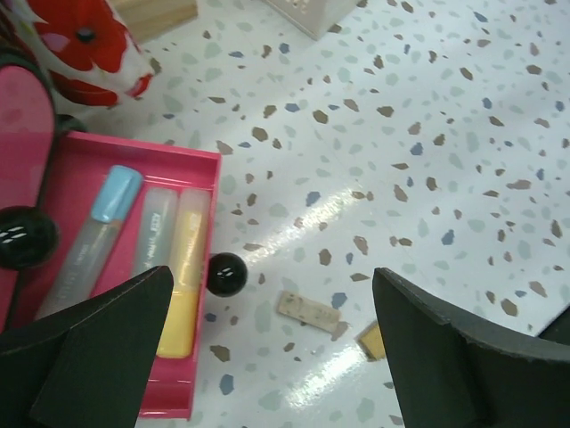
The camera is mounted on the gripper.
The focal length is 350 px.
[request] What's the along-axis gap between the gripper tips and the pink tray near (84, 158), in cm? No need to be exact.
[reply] 12
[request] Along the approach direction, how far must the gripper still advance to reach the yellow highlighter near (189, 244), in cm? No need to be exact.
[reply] 7
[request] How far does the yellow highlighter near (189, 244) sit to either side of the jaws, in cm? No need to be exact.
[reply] left: 6
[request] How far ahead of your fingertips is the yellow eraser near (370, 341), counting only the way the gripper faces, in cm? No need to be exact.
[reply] 4
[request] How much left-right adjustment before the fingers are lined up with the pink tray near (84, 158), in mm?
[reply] left: 140
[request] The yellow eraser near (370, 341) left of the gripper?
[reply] no
